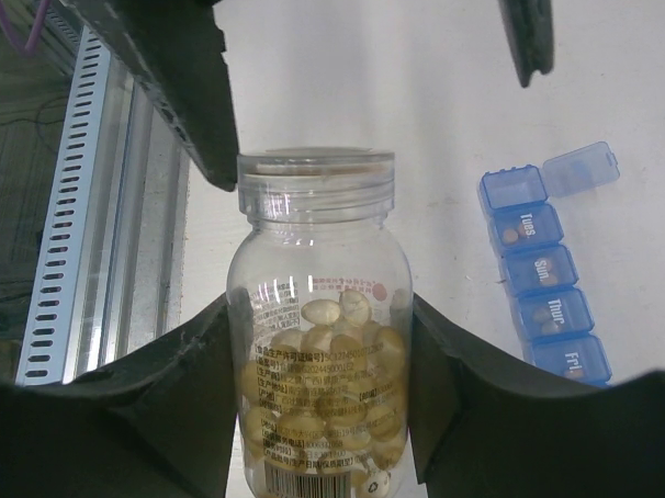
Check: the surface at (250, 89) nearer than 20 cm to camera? no
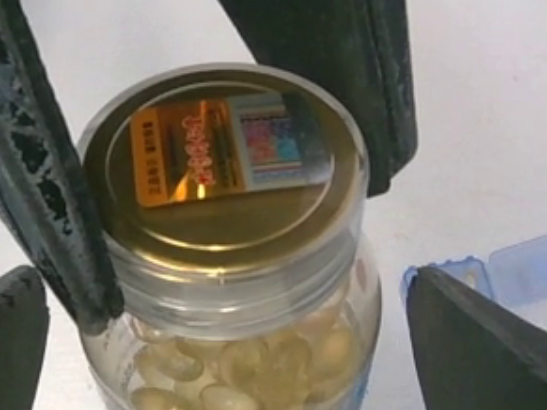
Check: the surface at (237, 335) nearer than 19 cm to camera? yes
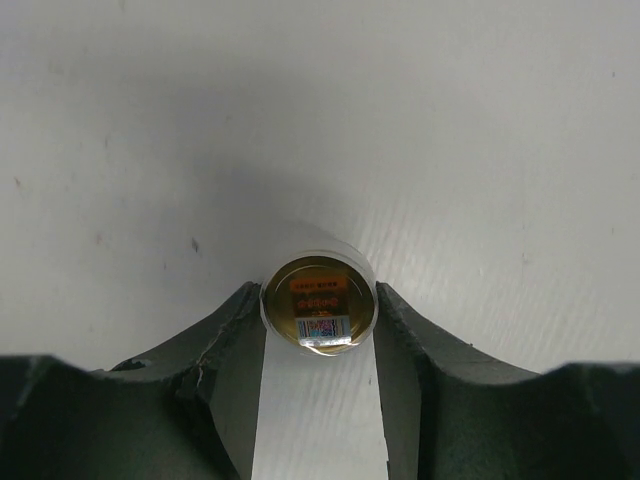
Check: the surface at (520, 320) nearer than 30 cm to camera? yes
